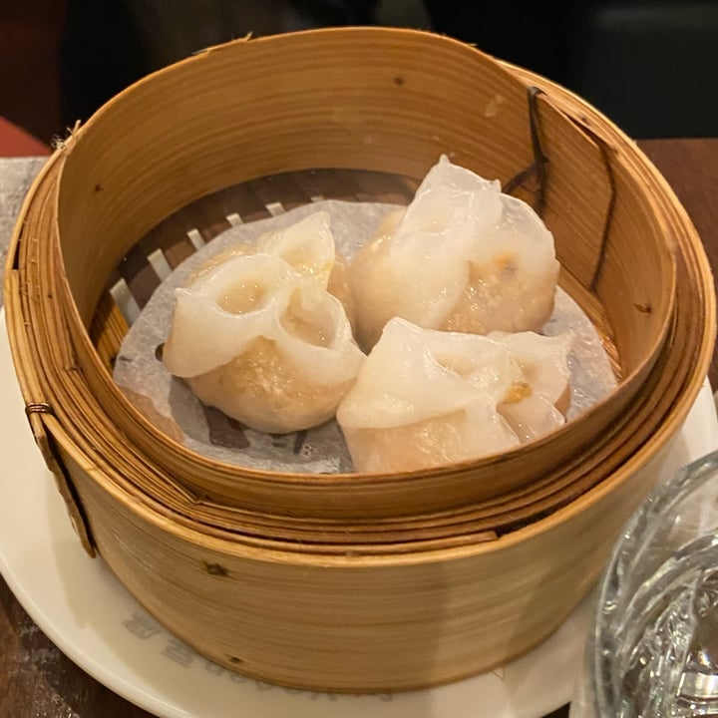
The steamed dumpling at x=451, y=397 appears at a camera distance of 32.4cm.
